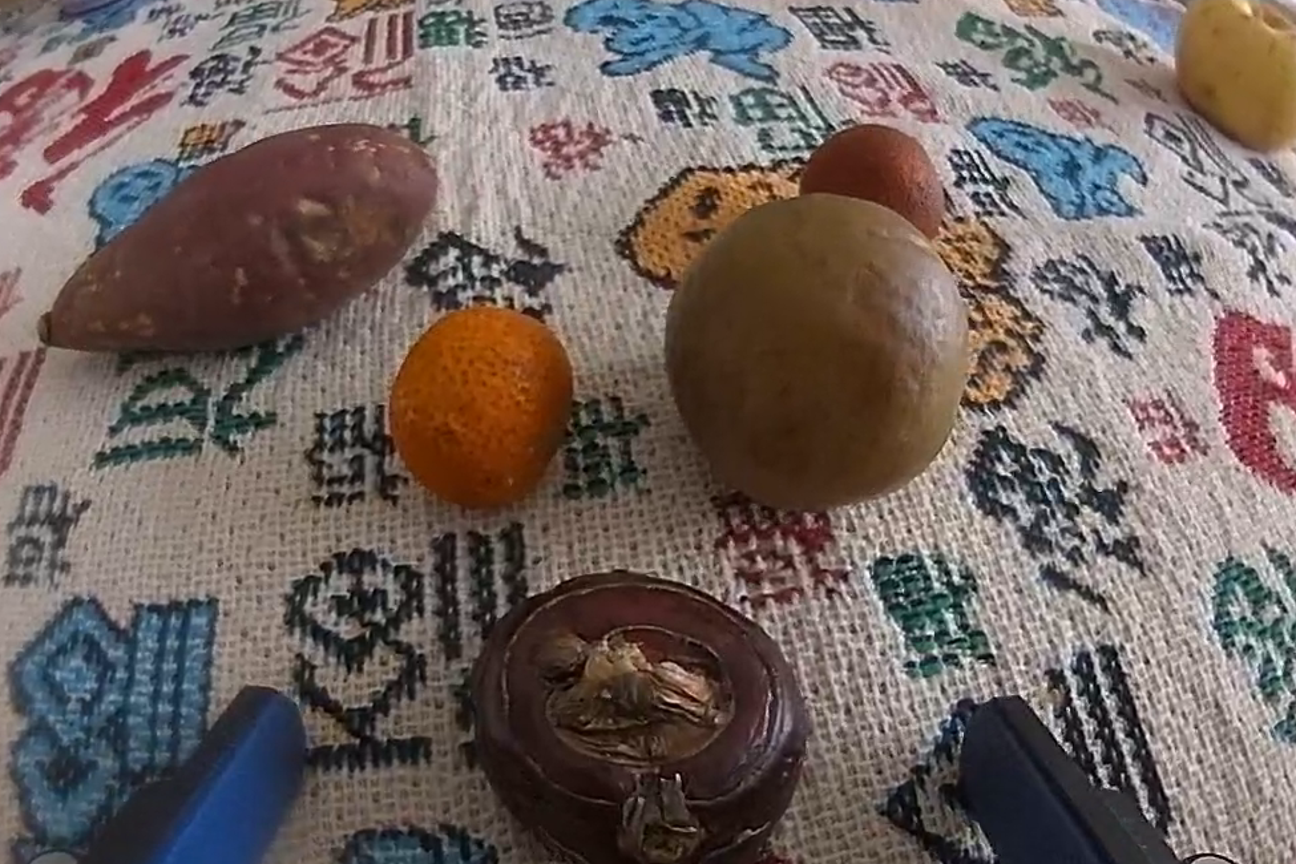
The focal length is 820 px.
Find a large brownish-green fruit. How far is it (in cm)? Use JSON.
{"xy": [816, 351], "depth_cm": 10.9}
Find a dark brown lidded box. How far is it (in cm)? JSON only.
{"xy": [641, 734], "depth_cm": 9.3}
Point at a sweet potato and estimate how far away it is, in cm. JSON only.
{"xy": [249, 238], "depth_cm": 13.4}
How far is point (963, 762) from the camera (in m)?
0.107
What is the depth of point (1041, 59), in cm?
25.8
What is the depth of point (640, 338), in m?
0.159
